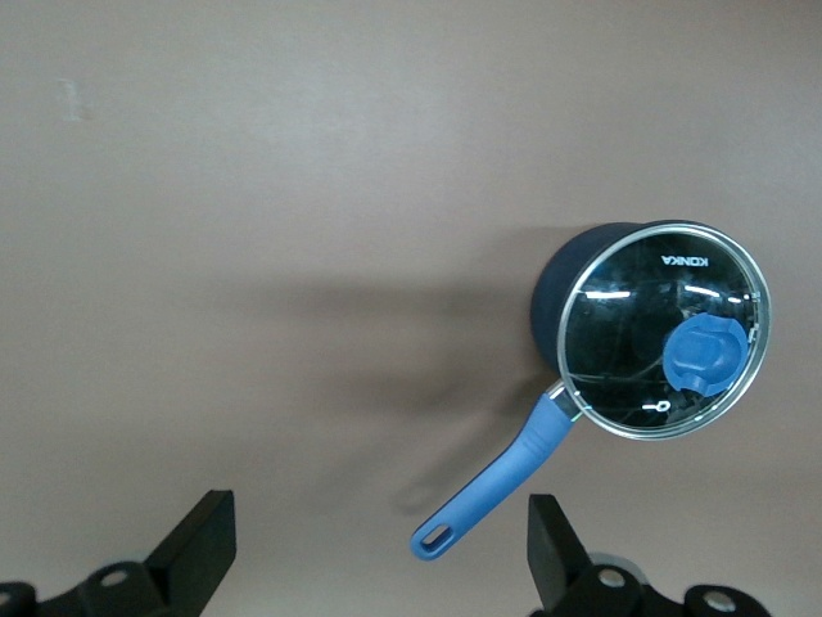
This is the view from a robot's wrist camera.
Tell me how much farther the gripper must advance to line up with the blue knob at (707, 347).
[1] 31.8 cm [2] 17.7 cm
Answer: [2]
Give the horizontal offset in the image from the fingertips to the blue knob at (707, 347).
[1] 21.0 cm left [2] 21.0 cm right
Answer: [2]
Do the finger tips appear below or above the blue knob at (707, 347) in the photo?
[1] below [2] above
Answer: [1]
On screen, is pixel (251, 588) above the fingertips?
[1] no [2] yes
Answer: [1]
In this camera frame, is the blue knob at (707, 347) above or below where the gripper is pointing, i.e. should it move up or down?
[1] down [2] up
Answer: [2]
